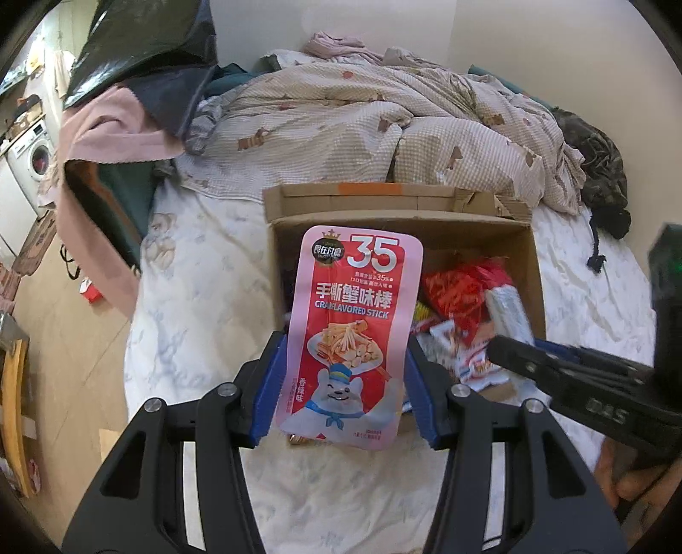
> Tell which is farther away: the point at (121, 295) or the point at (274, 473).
point at (121, 295)
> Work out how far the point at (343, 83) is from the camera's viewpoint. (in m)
0.485
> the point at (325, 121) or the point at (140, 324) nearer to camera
point at (140, 324)
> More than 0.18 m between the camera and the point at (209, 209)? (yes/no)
yes
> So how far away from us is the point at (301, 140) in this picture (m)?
0.479
